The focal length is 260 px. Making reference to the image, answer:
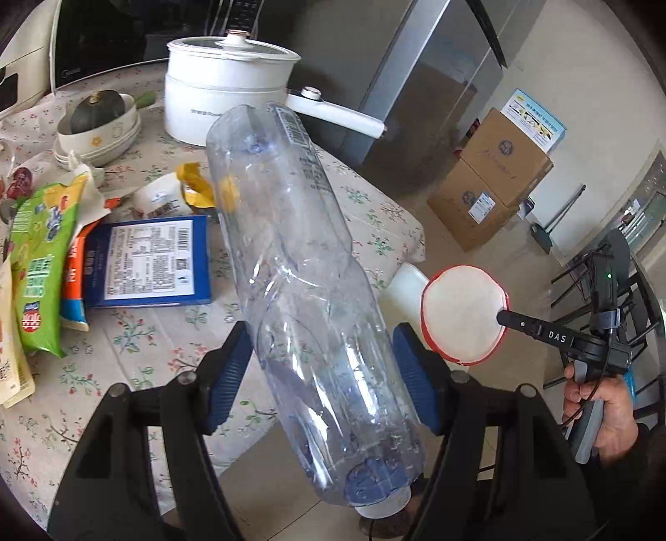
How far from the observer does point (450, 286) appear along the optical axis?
267mm

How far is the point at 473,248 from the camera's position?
3.597 ft

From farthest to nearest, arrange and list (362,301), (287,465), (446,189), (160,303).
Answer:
(446,189), (287,465), (160,303), (362,301)

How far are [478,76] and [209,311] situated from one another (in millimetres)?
1020

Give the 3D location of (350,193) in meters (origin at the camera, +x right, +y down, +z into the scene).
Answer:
(0.049, -0.118, 0.427)

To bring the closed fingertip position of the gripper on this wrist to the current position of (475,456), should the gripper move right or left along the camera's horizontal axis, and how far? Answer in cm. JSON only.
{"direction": "right", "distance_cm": 3.8}

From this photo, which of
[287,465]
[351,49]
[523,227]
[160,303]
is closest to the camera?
[160,303]

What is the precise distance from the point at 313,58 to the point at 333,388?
28.26 inches

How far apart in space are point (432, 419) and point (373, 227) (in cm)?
34.4

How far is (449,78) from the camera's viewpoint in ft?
1.64

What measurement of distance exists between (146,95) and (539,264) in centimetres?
235.9

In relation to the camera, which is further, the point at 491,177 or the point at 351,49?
the point at 491,177

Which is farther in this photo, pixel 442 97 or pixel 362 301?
pixel 442 97

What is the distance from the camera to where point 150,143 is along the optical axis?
0.34 meters

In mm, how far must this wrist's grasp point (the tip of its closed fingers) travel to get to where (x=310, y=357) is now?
46

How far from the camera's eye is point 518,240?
150.5 cm

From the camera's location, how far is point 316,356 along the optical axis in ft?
0.28

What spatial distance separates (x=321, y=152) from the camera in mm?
480

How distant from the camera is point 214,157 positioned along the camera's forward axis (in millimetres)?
108

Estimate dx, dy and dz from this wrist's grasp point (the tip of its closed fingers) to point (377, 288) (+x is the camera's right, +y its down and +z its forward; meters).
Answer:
(0.070, -0.001, 0.187)

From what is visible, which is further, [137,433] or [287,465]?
[287,465]

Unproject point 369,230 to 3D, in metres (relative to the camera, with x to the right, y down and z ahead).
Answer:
(0.072, -0.048, 0.383)

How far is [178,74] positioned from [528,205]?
2583 mm

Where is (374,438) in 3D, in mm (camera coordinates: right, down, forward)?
(19, 65, 77)

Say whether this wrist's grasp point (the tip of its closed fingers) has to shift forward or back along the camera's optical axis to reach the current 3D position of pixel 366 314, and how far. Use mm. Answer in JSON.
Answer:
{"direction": "back", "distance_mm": 36}

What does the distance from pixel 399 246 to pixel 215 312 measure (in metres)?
0.28

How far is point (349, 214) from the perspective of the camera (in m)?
0.39
